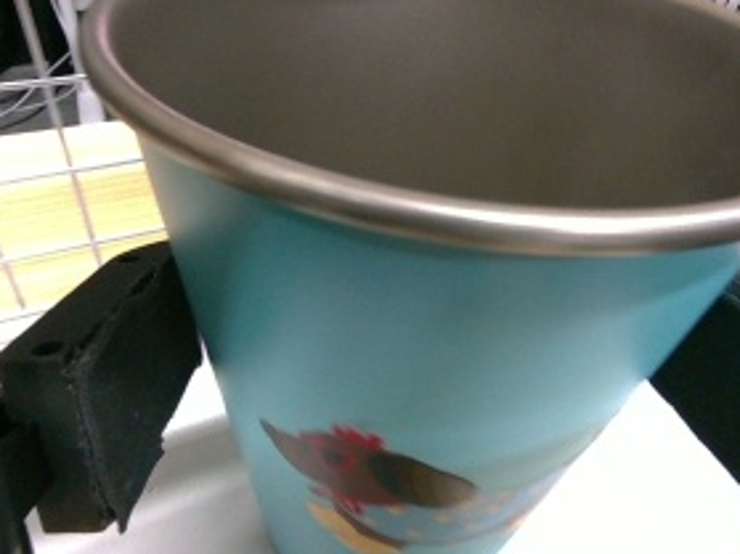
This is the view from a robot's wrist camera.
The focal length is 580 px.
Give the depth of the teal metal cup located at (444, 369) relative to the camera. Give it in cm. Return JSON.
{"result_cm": 4.9}
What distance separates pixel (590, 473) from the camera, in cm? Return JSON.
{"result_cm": 15.4}
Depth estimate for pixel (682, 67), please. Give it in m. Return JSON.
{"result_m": 0.087}
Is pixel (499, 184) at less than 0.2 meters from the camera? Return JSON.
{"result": true}
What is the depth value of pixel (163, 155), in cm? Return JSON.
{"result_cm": 4.9}
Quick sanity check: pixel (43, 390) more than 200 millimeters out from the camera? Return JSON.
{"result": false}
